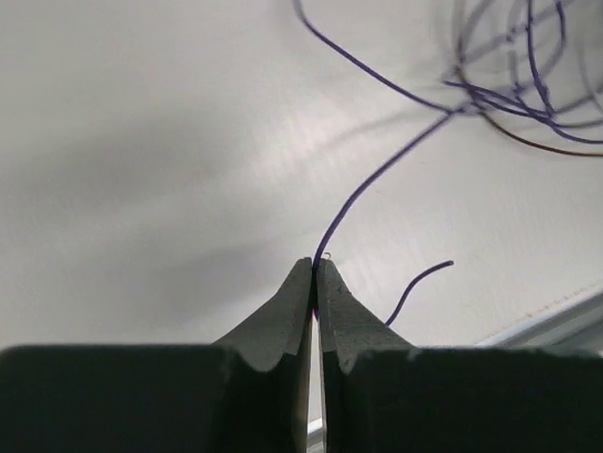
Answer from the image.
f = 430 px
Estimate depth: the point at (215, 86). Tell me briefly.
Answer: Roughly 19 cm from the viewpoint.
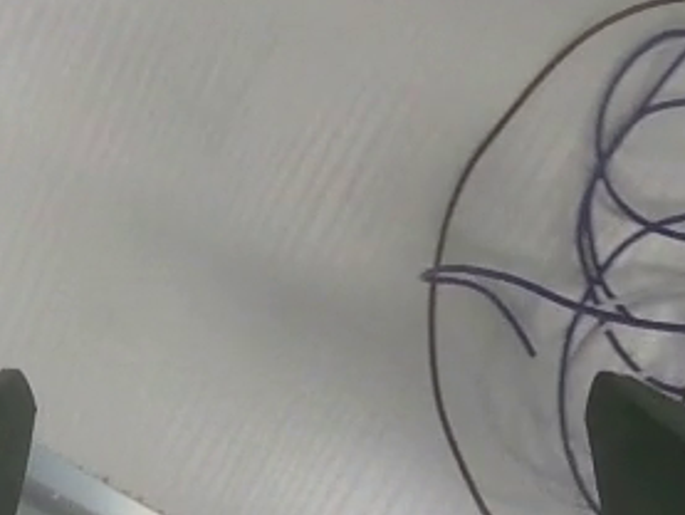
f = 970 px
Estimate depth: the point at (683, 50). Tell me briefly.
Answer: Roughly 27 cm from the viewpoint.
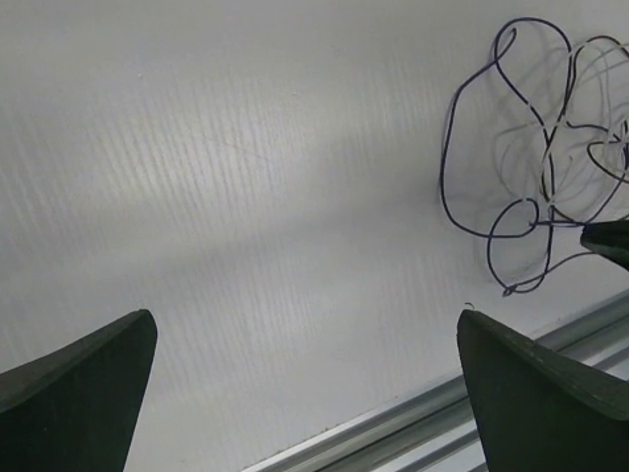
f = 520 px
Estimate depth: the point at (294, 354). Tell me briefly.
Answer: Roughly 29 cm from the viewpoint.
